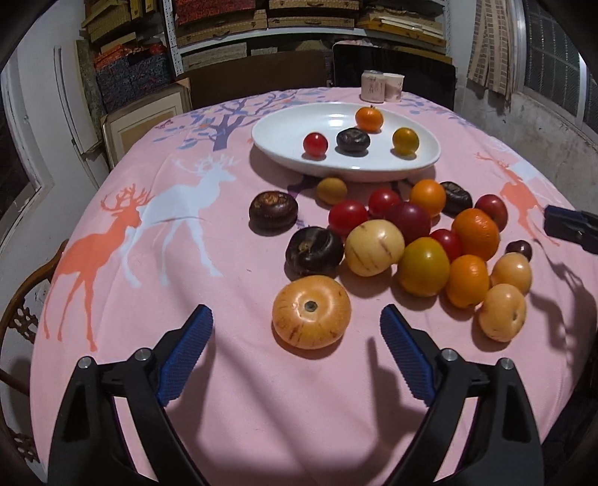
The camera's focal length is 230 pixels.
the big yellow-orange fruit near (311, 317) distance from viewpoint: 11.3 cm
dist the yellow fruit near (406, 141) to the point at (208, 240): 25.5 cm
the yellow fruit near (406, 141) camera range: 24.5 cm
the dark fruit near (352, 139) minus the point at (208, 240) depth: 7.2 cm
depth at the red tomato near (315, 143): 25.0 cm
Euclidean distance the dark fruit near (352, 139) to the red tomato near (315, 143): 4.7 cm
distance from camera to the point at (124, 171): 30.6 cm
